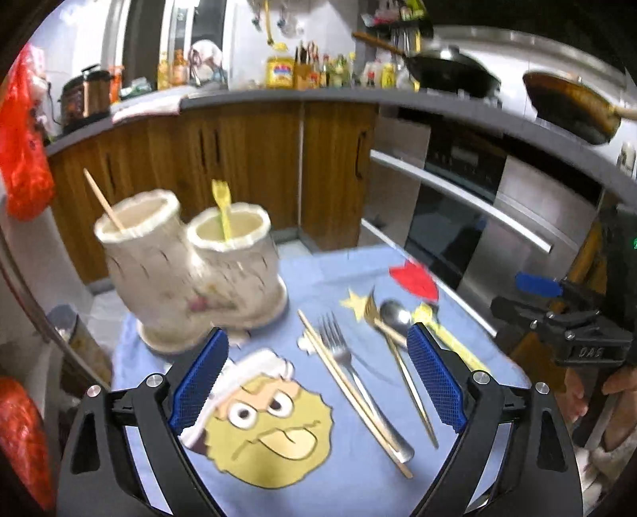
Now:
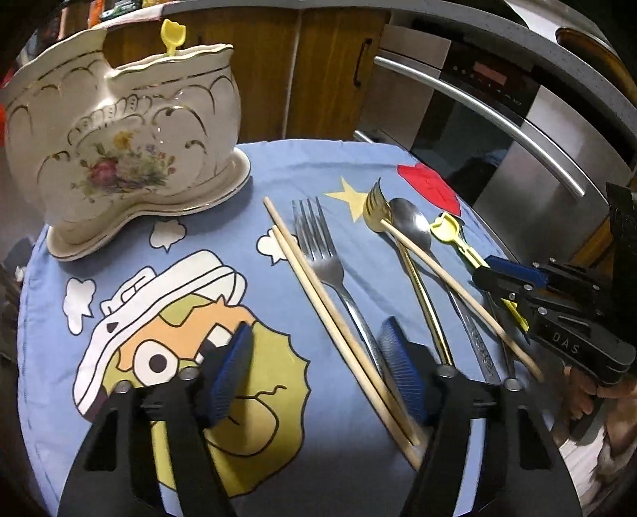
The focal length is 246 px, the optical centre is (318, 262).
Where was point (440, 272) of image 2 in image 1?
hidden
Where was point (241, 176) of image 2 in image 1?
[282, 298]
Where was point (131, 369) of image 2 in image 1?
[227, 418]
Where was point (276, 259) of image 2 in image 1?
[310, 352]
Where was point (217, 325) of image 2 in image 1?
[278, 390]
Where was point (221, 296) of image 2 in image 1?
[279, 375]
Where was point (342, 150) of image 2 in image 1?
[349, 262]
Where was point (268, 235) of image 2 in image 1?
[303, 336]
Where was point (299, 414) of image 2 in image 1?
[328, 436]
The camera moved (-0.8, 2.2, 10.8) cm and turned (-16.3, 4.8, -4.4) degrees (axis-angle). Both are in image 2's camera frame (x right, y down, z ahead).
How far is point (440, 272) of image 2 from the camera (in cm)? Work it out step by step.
In image 1: hidden, so can't triangulate
Estimated depth ~ 15.9 cm
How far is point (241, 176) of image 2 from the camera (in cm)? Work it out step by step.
In image 1: (282, 298)
Lens distortion: too large to triangulate
Estimated depth ~ 16.8 cm
